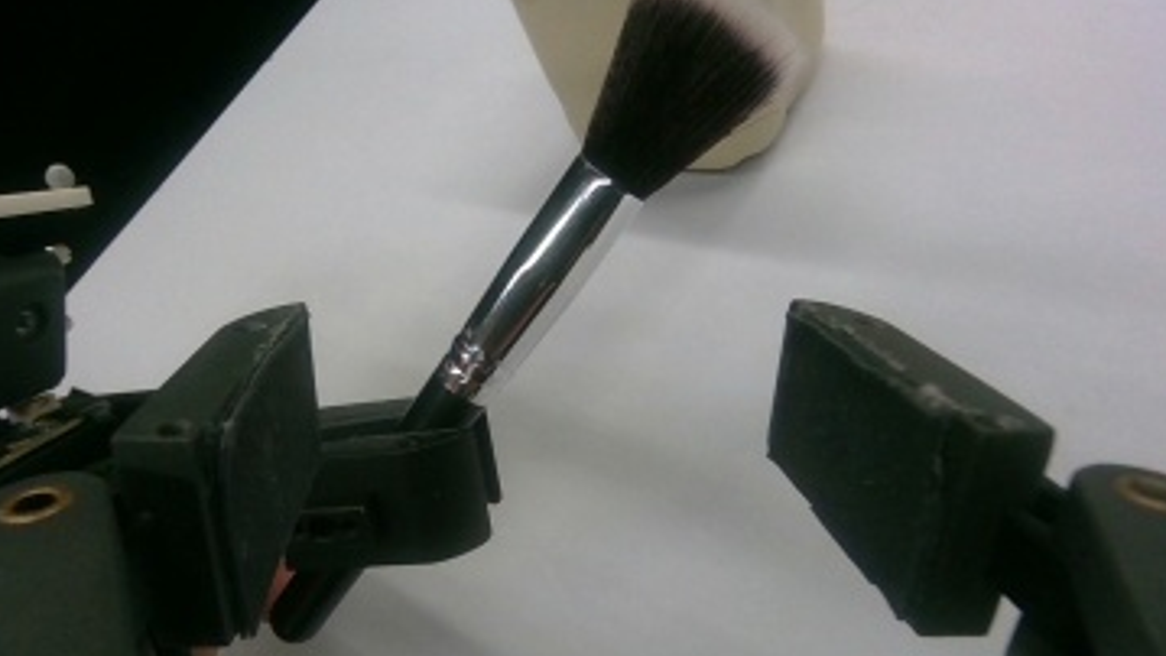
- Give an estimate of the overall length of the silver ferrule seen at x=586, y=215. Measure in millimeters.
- ~47 mm.
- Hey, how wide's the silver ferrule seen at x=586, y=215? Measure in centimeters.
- ~1.3 cm.
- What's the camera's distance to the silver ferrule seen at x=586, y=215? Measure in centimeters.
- ~11.9 cm.
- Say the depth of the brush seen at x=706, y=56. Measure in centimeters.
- ~10.6 cm.
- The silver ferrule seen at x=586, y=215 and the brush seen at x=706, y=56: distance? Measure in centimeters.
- ~3.0 cm.
